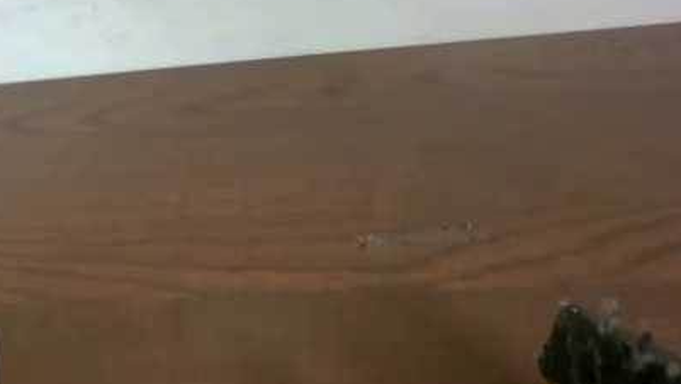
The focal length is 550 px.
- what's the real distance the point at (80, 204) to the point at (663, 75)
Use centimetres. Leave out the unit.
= 51.8
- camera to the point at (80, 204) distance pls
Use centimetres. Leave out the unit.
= 40.7
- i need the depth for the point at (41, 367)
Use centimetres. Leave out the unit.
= 28.7
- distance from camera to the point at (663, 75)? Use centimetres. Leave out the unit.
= 53.5
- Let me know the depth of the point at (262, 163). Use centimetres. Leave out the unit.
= 44.2
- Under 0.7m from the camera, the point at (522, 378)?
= yes
